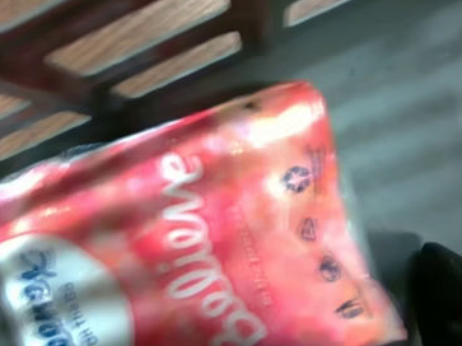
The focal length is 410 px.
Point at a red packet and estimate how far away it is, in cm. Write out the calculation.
Pixel: (171, 244)
Edges: (10, 320), (344, 210)
Size in the image = sqrt((344 - 10)^2 + (320 - 210)^2) = 352 px
Actual size ≈ 6.8 cm
Distance from the camera = focal length * actual size / size in the image = 410 * 6.8 / 352 = 7.9 cm
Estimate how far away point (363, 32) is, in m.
0.100
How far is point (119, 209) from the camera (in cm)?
7.9
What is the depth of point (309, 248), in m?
0.076
